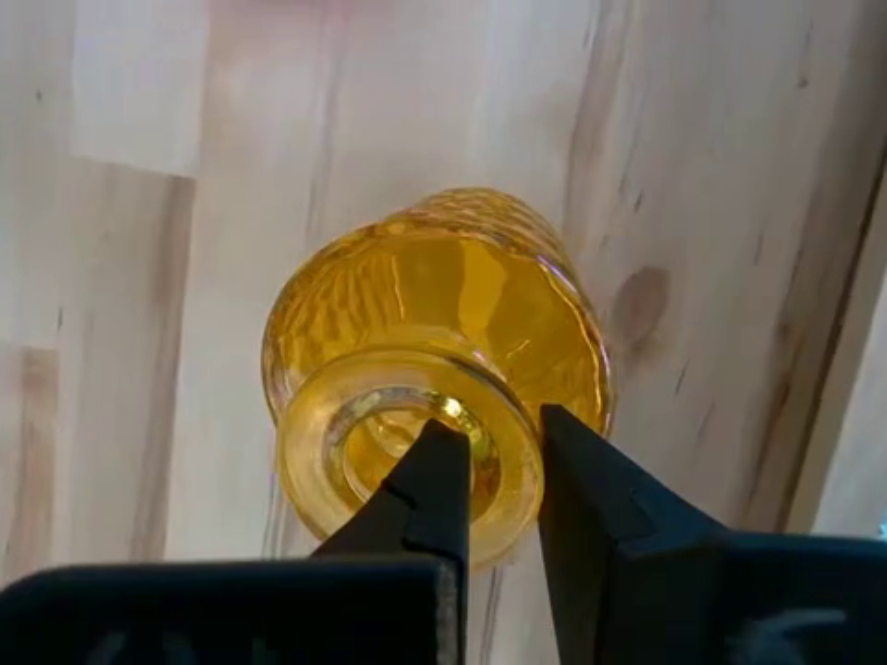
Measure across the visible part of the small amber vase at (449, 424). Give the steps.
True size ~ 6.4 cm
Opposite edges: (361, 230), (507, 551)
Size in the image = sqrt((507 - 361)**2 + (551 - 230)**2) = 353 px
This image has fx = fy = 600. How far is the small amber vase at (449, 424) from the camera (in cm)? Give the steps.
Distance from the camera = focal length * true size / size in the image = 600 * 6.4 / 353 = 10.9 cm
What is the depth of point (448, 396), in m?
0.10
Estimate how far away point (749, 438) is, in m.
0.21
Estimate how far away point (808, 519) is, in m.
0.17
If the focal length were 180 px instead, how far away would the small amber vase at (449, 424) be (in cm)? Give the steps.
Distance from the camera = focal length * true size / size in the image = 180 * 6.4 / 353 = 3.3 cm
